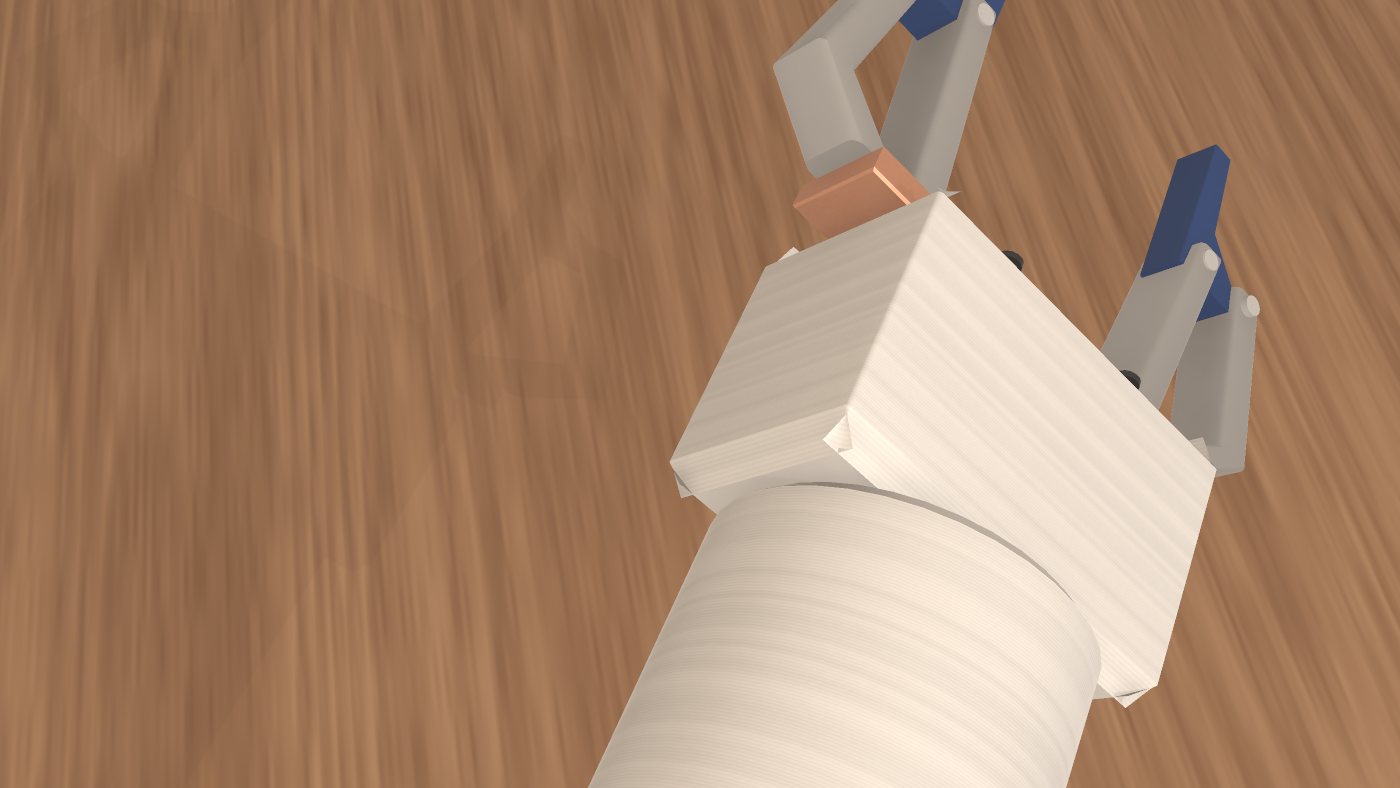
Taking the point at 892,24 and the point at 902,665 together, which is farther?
the point at 892,24

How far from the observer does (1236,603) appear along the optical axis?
51.6 centimetres

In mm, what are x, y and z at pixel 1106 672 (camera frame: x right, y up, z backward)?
(68, -46, -278)

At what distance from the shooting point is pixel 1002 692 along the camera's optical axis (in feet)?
0.791

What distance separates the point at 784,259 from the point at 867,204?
0.82 inches

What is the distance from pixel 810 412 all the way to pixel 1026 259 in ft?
1.155

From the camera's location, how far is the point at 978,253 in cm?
27.7

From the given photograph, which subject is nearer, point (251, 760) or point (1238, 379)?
point (1238, 379)

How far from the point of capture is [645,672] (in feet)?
0.850

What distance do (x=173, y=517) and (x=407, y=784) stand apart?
122mm

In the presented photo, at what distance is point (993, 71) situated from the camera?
64.4 cm

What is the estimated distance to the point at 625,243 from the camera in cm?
59.6

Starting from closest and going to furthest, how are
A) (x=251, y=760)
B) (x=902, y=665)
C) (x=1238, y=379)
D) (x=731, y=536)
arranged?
(x=902, y=665), (x=731, y=536), (x=1238, y=379), (x=251, y=760)

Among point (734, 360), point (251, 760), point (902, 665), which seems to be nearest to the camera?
point (902, 665)

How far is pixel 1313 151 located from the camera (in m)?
0.621

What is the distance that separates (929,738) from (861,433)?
0.047 m

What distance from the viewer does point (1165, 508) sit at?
11.52 inches

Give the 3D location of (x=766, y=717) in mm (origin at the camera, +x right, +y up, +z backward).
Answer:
(9, -45, -233)

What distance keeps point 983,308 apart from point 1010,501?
32 mm

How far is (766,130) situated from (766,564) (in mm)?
395

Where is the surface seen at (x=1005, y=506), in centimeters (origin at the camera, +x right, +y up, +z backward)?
(4.9, -1.8, -26.7)

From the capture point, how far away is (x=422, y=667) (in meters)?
0.504
